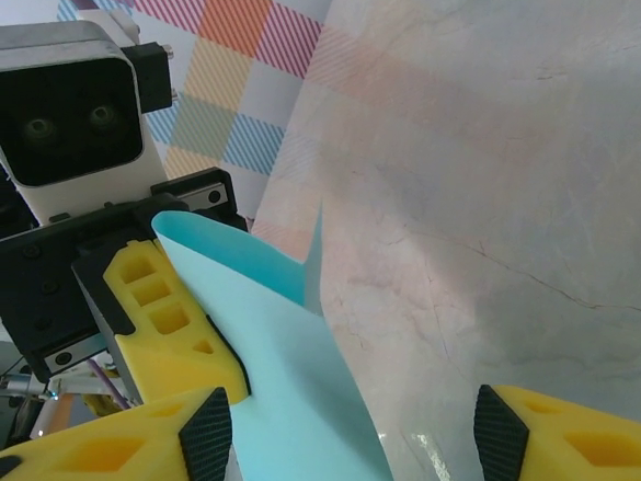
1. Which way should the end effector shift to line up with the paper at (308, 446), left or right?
left
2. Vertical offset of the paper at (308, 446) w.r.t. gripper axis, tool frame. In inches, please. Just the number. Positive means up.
-1.1
